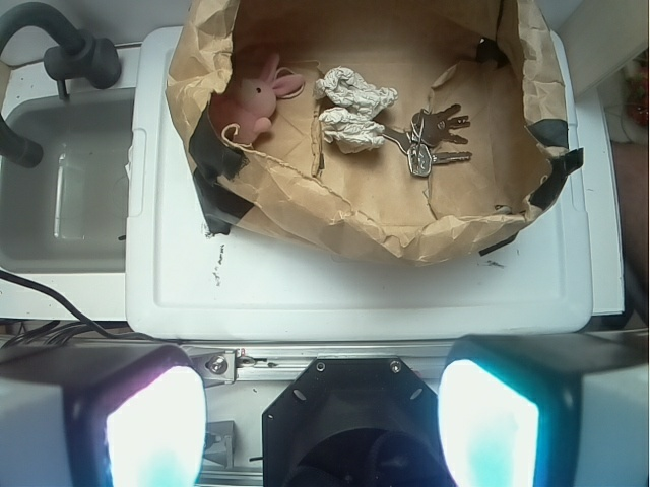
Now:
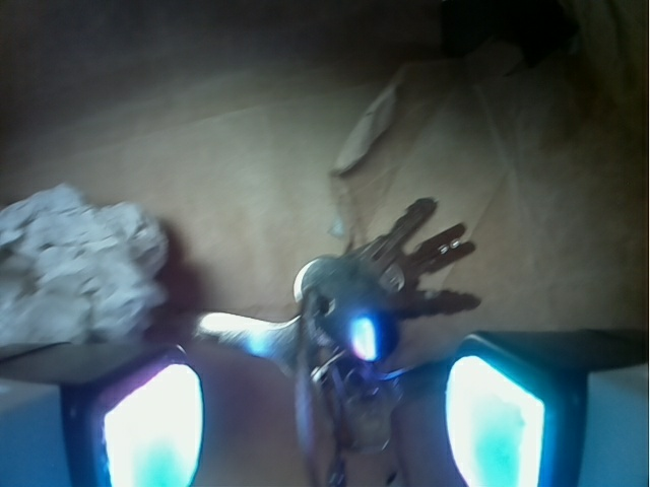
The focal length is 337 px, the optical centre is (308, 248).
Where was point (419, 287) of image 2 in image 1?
[449, 131]
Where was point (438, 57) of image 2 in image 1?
[474, 61]
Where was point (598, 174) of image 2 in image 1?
[515, 106]
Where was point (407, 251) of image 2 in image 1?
[448, 118]
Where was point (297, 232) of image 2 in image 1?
[413, 106]
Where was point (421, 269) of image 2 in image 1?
[451, 126]
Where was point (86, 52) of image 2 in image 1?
[362, 29]
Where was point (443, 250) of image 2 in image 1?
[459, 121]
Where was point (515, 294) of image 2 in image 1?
[480, 142]
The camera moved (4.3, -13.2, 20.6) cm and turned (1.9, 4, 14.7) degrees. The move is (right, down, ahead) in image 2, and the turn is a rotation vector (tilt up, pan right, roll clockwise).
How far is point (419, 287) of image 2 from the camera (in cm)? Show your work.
In image 1: (449, 131)
Lens distortion: small
With the camera's turn undone = (449, 131) rotated by (-1.9, -4, -14.7) degrees = (389, 118)
Parallax in y = 118 − 287 = -169 px
Pixels from centre = 118 − 248 = -130 px
Depth = (focal length × move down − pixels from centre × move ahead) / parallax = (337 × (-13.2) − (-130) × 20.6) / (-169) = (-4448.4 − (-2678)) / (-169) = -1770.4 / (-169) = 10.5 cm
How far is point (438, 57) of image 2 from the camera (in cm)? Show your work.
In image 1: (474, 61)
Lens distortion: too large to triangulate
Depth ≈ 10.2 cm
